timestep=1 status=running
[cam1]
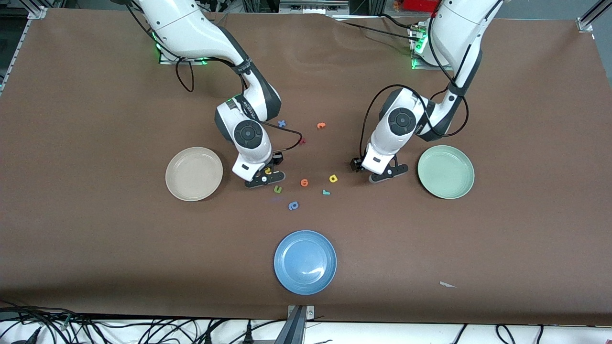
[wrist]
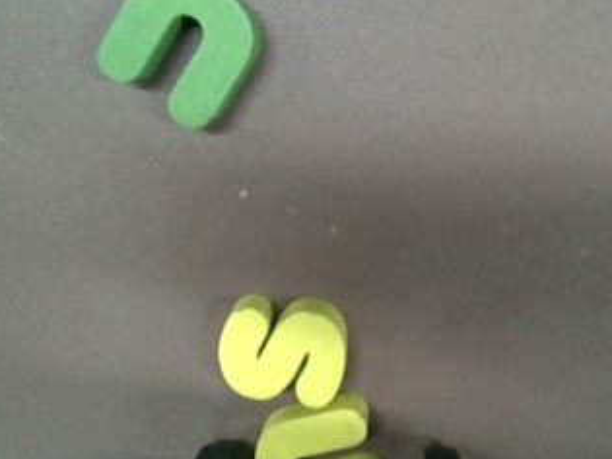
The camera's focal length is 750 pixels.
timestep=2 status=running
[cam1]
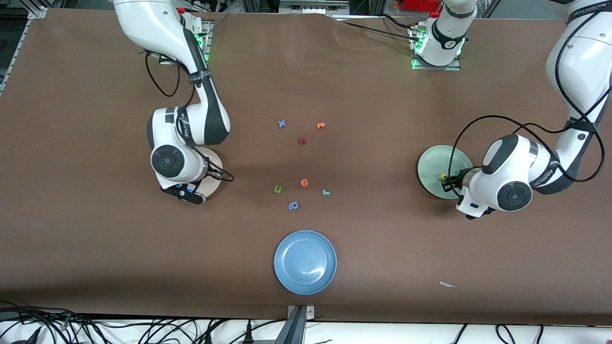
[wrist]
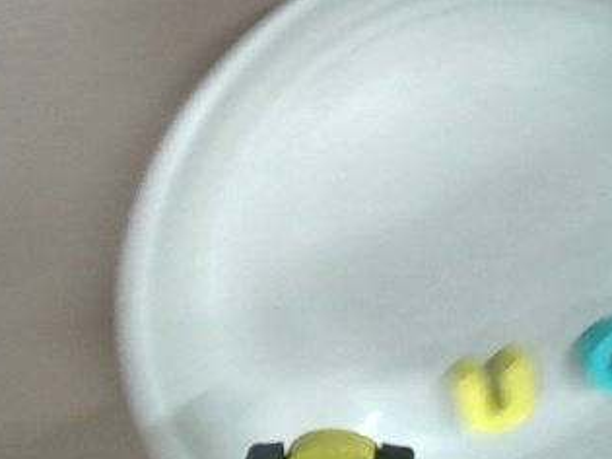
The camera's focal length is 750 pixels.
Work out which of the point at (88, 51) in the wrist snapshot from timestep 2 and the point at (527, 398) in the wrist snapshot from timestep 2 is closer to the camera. The point at (88, 51) in the wrist snapshot from timestep 2 sits closer.
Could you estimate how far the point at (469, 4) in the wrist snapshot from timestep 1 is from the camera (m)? The camera is 0.135m from the point at (469, 4) in the wrist snapshot from timestep 1.
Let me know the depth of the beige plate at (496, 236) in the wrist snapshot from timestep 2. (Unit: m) Around 0.210m.
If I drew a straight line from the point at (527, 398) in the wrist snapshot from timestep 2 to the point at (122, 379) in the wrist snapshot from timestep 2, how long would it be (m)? Looks like 0.120m.
